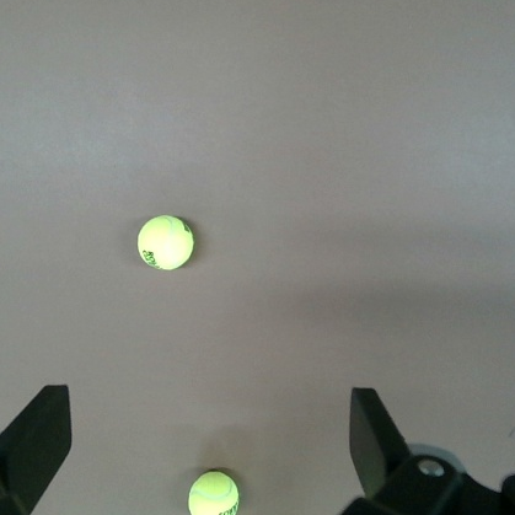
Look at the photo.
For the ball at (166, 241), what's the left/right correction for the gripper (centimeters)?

Should be 7.9 cm left.

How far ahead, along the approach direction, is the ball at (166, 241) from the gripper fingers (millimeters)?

419 mm from the fingertips.

